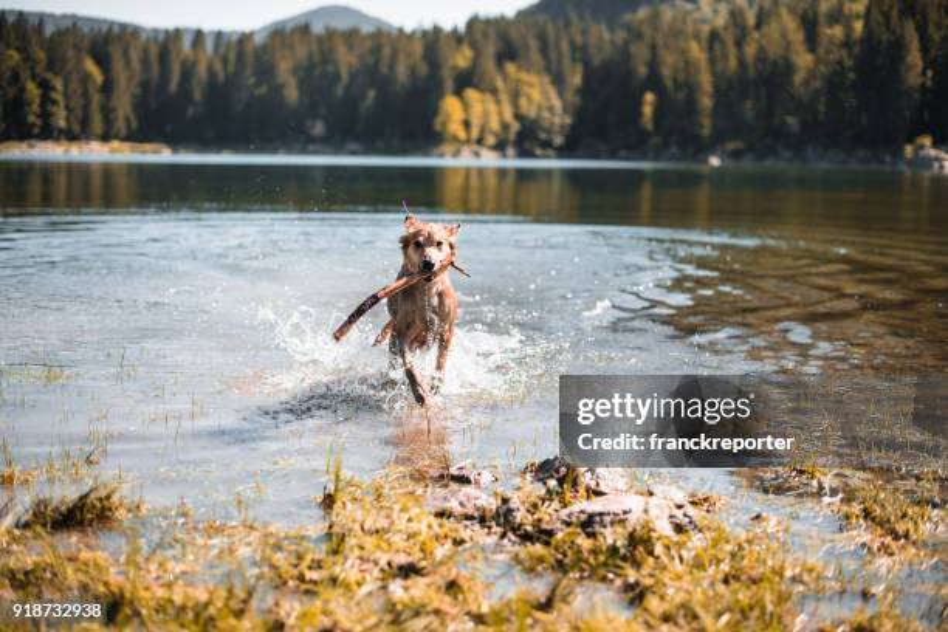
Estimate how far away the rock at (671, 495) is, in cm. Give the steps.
Endpoints: (651, 485), (687, 502)
Real size ~ 29.8 cm
Size in the image = sqrt((687 - 651)**2 + (502 - 485)**2) = 40 px
Focal length ~ 940 px
Depth = focal length * real size / size in the image = 940 * 29.8 / 40 = 700.3 cm
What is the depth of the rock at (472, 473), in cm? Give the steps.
Endpoints: (447, 471), (498, 480)
Real size ~ 40.8 cm
Size in the image = sqrt((498 - 447)**2 + (480 - 471)**2) = 52 px
Depth = focal length * real size / size in the image = 940 * 40.8 / 52 = 737.5 cm
